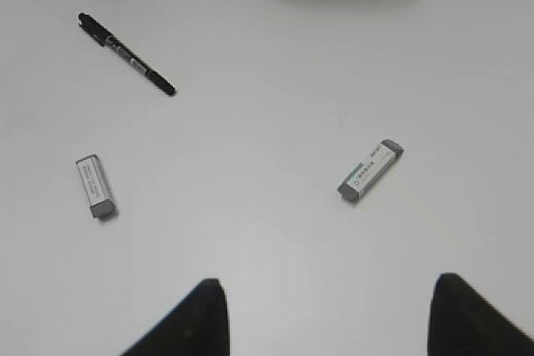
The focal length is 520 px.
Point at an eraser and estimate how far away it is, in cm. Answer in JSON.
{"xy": [388, 151], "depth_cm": 39.3}
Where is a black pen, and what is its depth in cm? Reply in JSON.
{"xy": [93, 27], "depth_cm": 48.2}
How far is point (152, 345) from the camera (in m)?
0.088
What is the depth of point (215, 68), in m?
0.458
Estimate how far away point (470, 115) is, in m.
0.414
